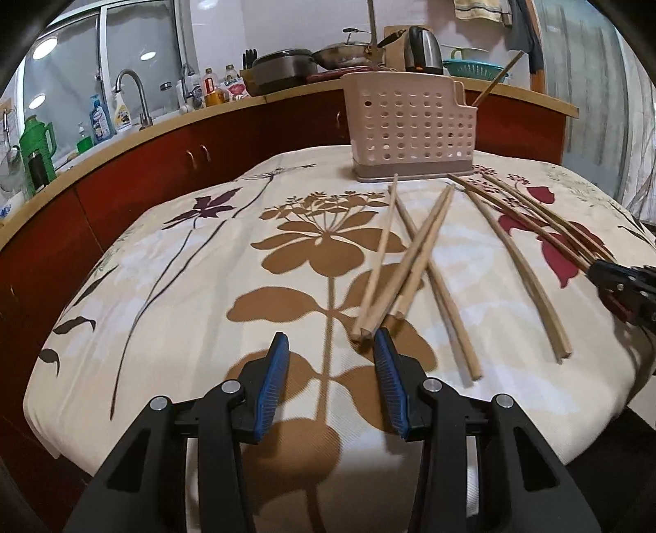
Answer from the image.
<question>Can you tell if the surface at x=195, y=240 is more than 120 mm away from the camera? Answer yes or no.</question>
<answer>Yes</answer>
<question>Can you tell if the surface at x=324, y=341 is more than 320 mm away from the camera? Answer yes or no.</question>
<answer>No</answer>
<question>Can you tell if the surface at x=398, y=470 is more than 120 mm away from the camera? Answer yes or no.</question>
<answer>No</answer>
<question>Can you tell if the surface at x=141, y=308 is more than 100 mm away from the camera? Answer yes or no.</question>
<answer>Yes</answer>
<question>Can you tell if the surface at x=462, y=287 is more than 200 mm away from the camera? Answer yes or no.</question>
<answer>No</answer>
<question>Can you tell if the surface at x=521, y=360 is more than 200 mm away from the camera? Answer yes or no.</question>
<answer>No</answer>
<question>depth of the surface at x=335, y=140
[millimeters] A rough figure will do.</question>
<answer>823</answer>
